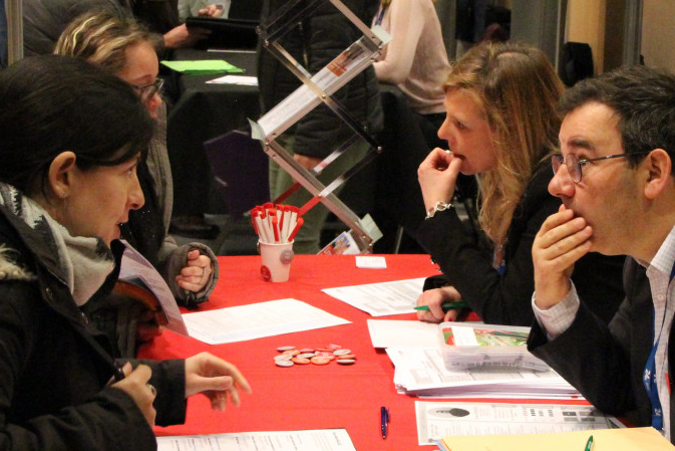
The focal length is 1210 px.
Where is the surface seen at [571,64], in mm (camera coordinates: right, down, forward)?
(1057, -727, 5453)

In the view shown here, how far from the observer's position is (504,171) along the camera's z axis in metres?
2.74

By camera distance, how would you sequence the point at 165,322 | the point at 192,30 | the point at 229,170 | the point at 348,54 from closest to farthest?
1. the point at 165,322
2. the point at 348,54
3. the point at 229,170
4. the point at 192,30

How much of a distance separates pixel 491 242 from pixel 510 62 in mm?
407

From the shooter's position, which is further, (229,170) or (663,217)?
(229,170)

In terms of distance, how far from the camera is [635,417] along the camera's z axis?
6.73 feet

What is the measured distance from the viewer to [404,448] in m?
1.84

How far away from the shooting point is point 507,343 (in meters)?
2.31

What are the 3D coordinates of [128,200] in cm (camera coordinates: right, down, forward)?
(-31, -4, 186)

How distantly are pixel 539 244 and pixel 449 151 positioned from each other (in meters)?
0.88

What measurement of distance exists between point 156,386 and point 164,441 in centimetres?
9

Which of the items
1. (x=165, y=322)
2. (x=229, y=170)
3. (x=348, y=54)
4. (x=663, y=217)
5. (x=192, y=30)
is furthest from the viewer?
(x=192, y=30)

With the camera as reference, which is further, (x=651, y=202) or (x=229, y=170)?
(x=229, y=170)

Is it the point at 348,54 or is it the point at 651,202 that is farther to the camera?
the point at 348,54

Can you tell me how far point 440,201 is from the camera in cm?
281

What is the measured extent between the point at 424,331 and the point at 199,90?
3.09m

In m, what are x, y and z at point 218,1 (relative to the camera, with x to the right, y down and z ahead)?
(-0.71, -1.35, 7.54)

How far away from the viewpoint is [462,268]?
2548 millimetres

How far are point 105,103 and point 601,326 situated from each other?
3.00 feet

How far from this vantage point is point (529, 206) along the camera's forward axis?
2.54 m

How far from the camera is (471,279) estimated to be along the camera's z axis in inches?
99.3

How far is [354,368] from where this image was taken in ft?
7.36

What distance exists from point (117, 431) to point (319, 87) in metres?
2.64
